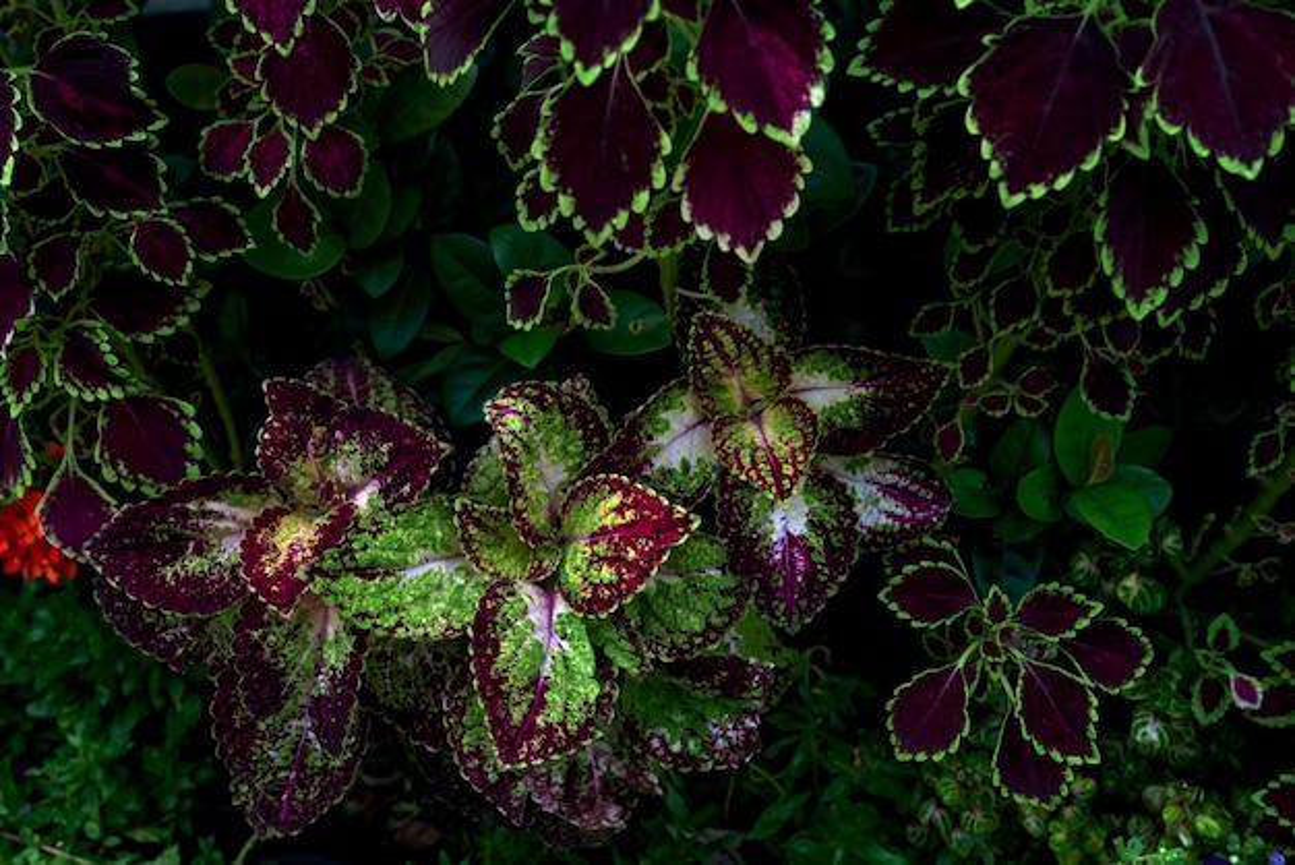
Question: Tell me how wide the maroon leaf @ (1047, 100) is. Report lengths in cm.
Answer: 7.4 cm

Question: Does the green-edged purple leaf @ (290, 714) surpass 10 cm in width? Yes or no?
Answer: No

Question: The green leaf @ (418, 104): how wide, in cm?
Answer: 3.3 cm

